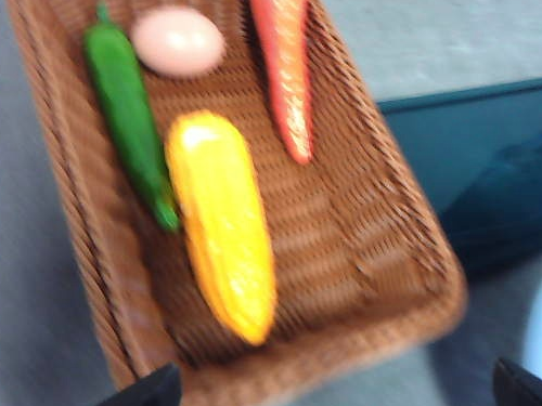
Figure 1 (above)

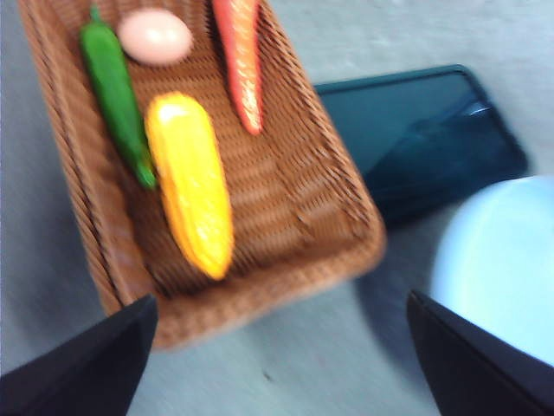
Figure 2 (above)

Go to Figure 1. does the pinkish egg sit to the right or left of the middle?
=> left
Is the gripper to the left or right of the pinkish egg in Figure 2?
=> right
